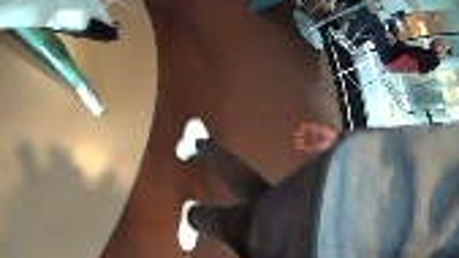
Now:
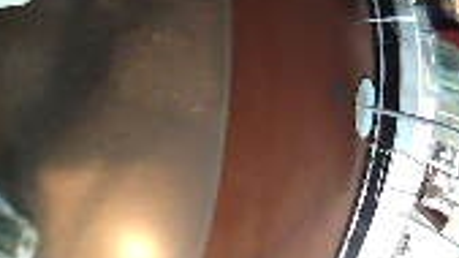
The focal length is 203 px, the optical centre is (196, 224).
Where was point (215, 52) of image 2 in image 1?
[148, 85]
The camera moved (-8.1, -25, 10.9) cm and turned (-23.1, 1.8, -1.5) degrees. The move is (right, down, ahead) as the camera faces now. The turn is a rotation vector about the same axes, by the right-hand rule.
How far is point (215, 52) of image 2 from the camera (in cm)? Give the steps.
In image 1: (148, 85)
Lens distortion: too large to triangulate
Estimated depth ≈ 5.6 cm
